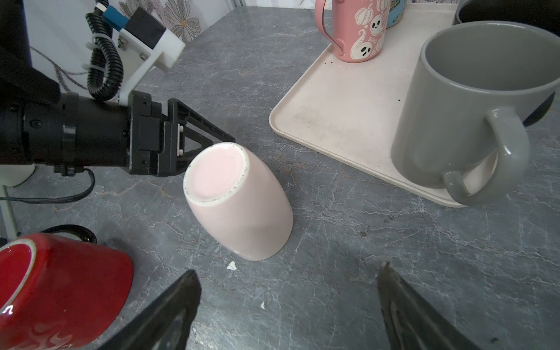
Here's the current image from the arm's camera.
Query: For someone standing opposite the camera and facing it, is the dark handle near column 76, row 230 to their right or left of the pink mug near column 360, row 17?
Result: right
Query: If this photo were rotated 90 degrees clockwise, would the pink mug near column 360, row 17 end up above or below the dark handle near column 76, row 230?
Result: below
